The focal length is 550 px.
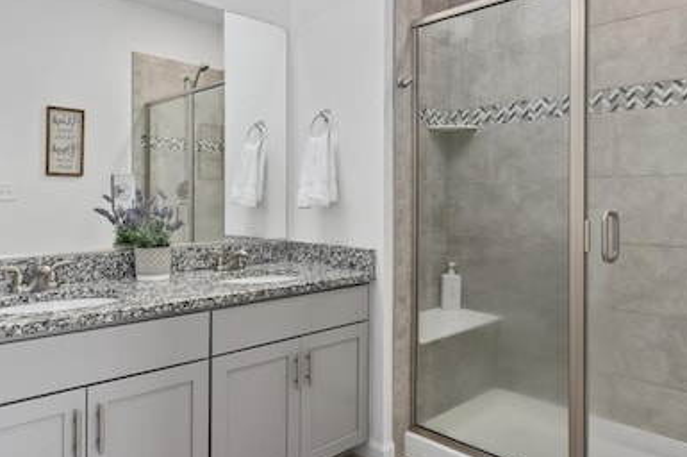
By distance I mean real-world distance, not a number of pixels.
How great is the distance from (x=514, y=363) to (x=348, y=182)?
3.35 feet

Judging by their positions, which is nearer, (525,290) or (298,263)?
(525,290)

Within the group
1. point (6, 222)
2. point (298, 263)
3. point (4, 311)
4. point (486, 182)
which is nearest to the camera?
point (4, 311)

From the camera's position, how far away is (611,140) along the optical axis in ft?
6.34

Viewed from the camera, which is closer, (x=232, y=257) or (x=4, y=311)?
(x=4, y=311)

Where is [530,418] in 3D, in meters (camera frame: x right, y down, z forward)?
(0.71, 0.72, 2.12)

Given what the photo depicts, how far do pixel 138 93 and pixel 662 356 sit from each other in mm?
2222

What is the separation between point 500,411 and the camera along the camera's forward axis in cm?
222

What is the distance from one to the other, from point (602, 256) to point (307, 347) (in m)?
1.11

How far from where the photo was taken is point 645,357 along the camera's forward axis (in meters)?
2.03

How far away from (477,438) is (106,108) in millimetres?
1982

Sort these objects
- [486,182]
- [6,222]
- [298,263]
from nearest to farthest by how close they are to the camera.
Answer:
[6,222], [486,182], [298,263]

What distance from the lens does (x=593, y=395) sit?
1958mm

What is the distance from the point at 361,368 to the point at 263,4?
1.75 meters

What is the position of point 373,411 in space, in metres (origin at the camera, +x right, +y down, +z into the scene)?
(0.13, 0.80, 2.41)

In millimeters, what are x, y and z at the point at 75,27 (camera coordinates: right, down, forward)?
(-1010, -757, 2014)

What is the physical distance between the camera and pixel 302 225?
106 inches

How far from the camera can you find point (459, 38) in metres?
2.28

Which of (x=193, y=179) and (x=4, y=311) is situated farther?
(x=193, y=179)

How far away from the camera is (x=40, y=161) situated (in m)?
1.94

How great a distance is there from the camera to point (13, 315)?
149 cm

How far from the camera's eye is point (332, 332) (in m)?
2.22

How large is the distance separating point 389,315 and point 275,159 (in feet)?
3.12
